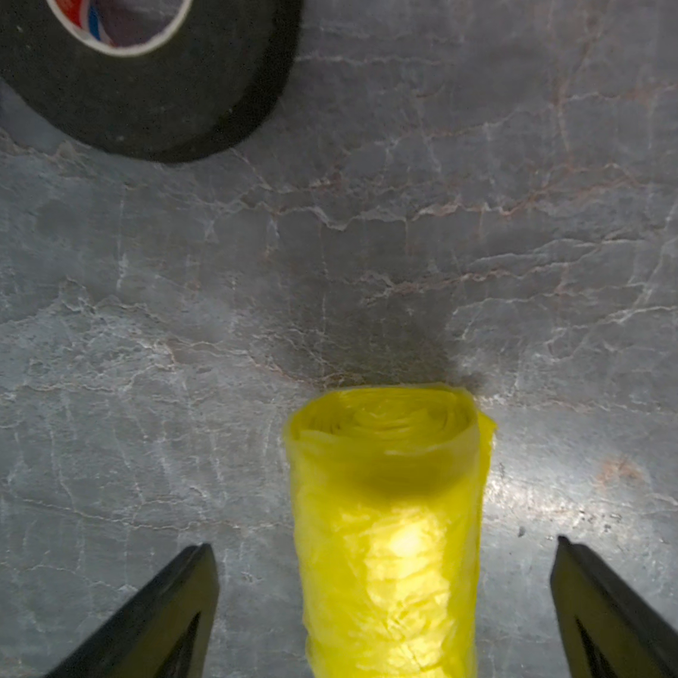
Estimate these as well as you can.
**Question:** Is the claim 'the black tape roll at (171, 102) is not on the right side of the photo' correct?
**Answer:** yes

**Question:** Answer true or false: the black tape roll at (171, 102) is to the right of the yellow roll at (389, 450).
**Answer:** false

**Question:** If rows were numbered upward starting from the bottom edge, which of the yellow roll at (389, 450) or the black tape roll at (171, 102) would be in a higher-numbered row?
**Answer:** the black tape roll

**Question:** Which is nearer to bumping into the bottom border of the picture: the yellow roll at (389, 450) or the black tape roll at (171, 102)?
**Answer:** the yellow roll

